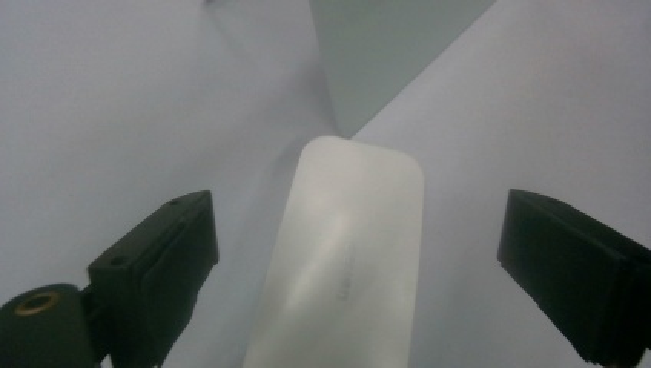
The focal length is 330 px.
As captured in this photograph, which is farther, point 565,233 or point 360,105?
point 360,105

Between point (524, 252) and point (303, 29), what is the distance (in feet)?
0.672

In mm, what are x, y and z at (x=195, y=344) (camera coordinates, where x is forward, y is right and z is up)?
(151, -59, -73)

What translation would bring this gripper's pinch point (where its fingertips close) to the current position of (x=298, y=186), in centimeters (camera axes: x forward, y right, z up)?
(5.4, -2.3, 0.6)

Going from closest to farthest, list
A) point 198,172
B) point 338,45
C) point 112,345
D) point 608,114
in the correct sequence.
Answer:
point 112,345, point 338,45, point 198,172, point 608,114

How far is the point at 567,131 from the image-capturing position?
217mm

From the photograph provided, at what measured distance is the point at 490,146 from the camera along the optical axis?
0.680ft

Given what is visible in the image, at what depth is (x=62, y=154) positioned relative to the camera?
18.1cm

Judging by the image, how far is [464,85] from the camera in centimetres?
22.6

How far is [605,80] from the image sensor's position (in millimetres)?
239

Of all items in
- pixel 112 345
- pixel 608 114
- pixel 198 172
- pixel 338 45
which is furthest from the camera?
pixel 608 114

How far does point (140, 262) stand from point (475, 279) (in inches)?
6.42

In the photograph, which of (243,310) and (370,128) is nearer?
(243,310)

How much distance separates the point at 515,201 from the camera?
0.288ft

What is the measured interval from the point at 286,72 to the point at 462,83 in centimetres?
11.9

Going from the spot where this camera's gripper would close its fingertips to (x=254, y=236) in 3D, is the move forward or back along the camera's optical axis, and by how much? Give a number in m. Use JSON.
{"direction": "forward", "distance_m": 0.059}

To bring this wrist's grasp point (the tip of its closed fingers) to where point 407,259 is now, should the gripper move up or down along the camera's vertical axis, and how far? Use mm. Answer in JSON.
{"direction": "down", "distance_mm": 27}

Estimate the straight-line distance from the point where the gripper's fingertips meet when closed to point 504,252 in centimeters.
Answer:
4.7

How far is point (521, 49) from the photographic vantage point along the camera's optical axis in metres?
0.244

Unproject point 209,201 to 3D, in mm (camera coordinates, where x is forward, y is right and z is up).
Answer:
(90, -31, -5)

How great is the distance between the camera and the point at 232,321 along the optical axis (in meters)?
0.156

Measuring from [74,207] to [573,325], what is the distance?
0.208m

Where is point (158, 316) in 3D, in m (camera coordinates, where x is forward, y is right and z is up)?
(0.066, -0.033, -0.026)

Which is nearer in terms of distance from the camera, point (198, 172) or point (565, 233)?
point (565, 233)

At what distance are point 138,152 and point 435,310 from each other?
0.179 meters

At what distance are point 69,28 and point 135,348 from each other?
0.783 feet

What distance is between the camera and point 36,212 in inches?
6.59
